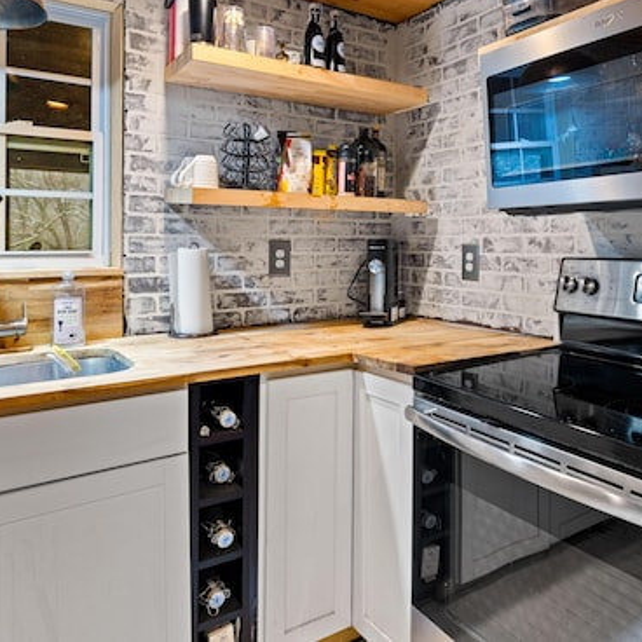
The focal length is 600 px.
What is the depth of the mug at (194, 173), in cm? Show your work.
Endpoints: (169, 178), (219, 180)
Physical size ≈ 16.8 cm
Size in pixels = √((219 - 169)² + (180 - 178)²) = 50 px
Depth = focal length · physical size / size in pixels = 600 · 16.8 / 50 = 201.6 cm
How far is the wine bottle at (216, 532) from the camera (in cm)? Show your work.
Endpoints: (202, 529), (235, 529)
Physical size ≈ 8.8 cm
Size in pixels = 235 - 202 = 33 px
Depth = focal length · physical size / size in pixels = 600 · 8.8 / 33 = 160.0 cm
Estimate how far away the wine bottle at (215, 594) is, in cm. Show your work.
Endpoints: (225, 582), (205, 611)
Physical size ≈ 9.4 cm
Size in pixels = √((225 - 205)² + (611 - 582)²) = 35 px
Depth = focal length · physical size / size in pixels = 600 · 9.4 / 35 = 161.1 cm
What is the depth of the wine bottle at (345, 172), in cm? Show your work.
Endpoints: (347, 142), (347, 195)
Physical size ≈ 20.2 cm
Size in pixels = 195 - 142 = 53 px
Depth = focal length · physical size / size in pixels = 600 · 20.2 / 53 = 228.7 cm
